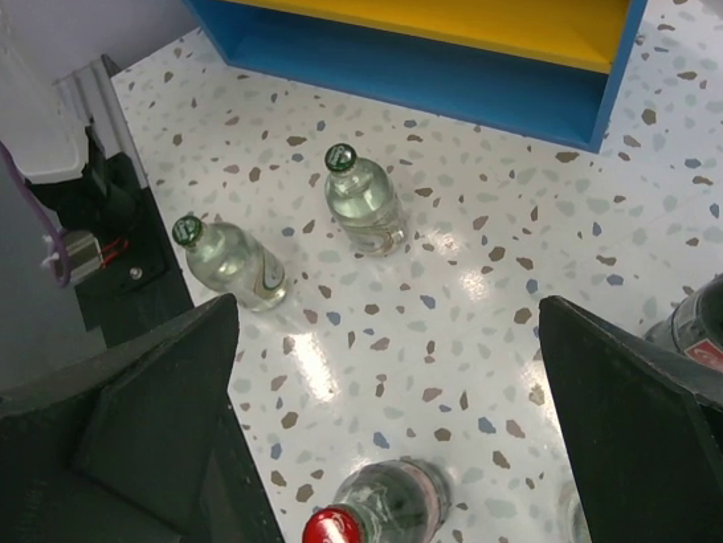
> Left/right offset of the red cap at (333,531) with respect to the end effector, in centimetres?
left by 2.4 centimetres
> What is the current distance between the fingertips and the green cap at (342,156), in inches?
approx. 11.8 inches
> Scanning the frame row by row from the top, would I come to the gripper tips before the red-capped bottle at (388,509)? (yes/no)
yes
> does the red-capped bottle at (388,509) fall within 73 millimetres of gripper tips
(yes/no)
no
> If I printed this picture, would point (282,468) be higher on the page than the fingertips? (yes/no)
no
